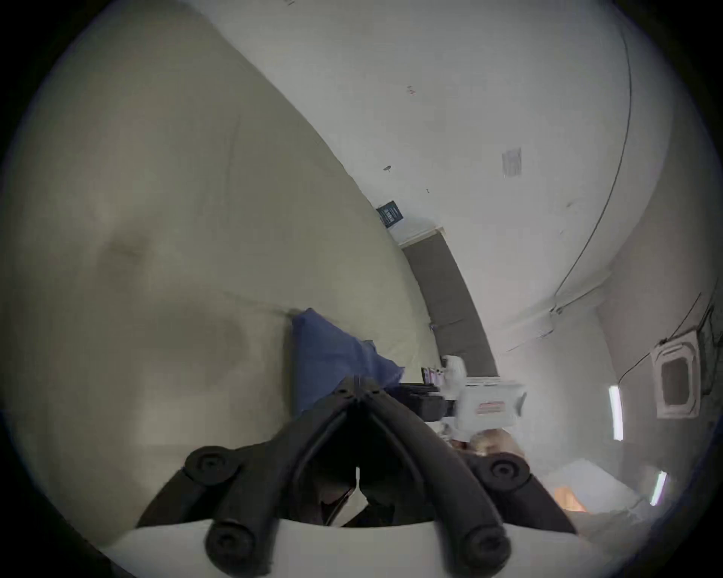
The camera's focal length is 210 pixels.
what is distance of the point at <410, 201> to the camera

That's 1231 millimeters.

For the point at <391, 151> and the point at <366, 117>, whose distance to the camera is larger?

I'd go with the point at <391, 151>.

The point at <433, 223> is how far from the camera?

I'd estimate 1416 millimeters.

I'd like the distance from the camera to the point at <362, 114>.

About 738 millimeters from the camera.

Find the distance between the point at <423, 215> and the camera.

The depth is 1344 millimeters.

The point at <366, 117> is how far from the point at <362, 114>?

It comes to 29 millimeters.

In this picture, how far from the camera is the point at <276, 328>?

It's 210 millimeters away.

